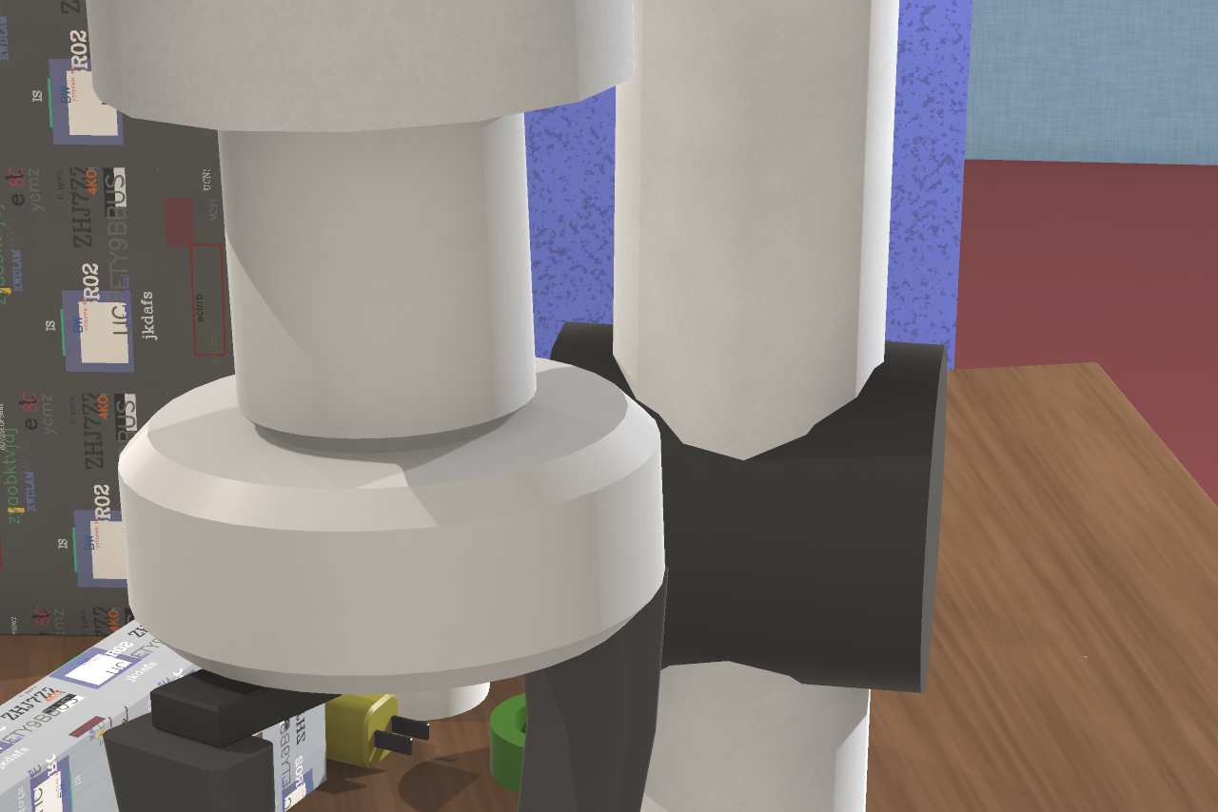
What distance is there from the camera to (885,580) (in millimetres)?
890

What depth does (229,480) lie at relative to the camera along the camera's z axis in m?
0.453

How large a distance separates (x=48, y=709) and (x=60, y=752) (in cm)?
2.9

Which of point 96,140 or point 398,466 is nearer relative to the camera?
point 398,466

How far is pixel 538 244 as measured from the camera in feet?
5.993

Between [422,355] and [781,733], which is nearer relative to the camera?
[422,355]

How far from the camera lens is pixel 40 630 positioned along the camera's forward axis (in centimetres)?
130.7

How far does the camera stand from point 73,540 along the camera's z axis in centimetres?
129.2

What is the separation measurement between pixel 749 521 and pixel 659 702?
6.8cm

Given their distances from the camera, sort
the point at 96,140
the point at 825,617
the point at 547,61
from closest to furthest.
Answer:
the point at 547,61, the point at 825,617, the point at 96,140

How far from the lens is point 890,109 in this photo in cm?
88.6

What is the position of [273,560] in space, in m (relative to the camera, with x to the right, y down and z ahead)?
(-0.045, 0.021, 0.448)

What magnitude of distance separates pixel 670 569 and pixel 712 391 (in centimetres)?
4.9

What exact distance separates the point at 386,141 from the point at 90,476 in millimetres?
854

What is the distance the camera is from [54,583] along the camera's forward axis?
4.263 ft

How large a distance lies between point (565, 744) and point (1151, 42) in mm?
3701

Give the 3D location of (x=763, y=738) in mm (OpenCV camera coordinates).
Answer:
(43, 91, 927)

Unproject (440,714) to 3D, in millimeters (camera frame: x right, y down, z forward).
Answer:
(-62, 114, 1245)

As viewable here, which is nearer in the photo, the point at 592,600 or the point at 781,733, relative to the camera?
the point at 592,600

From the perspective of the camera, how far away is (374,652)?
1.474ft

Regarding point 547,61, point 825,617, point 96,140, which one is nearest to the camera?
point 547,61

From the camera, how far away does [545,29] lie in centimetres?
43.7

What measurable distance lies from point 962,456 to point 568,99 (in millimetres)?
1055
